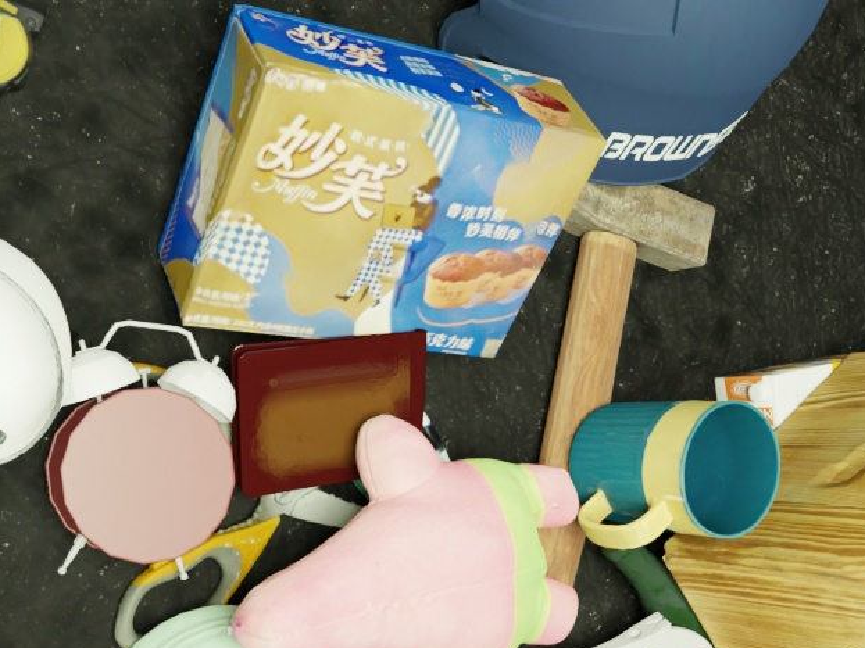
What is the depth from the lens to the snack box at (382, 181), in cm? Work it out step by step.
Opposite edges: (187, 155), (555, 243)
Physical size across the line of sight: about 20.9 cm
Apparent size = sqrt((555 - 187)^2 + (243 - 155)^2) = 378 px
Focal length: about 1270 px
Depth = focal length * physical size / apparent size = 1270 * 20.9 / 378 = 70.2 cm
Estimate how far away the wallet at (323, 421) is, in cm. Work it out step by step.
Opposite edges: (236, 411), (424, 411)
Physical size across the line of sight: about 10.8 cm
Apparent size = 424 - 236 = 188 px
Depth = focal length * physical size / apparent size = 1270 * 10.8 / 188 = 73.0 cm
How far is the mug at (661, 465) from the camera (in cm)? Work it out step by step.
Opposite edges: (570, 475), (780, 475)
Physical size across the line of sight: about 13.0 cm
Apparent size = 780 - 570 = 210 px
Depth = focal length * physical size / apparent size = 1270 * 13.0 / 210 = 78.6 cm
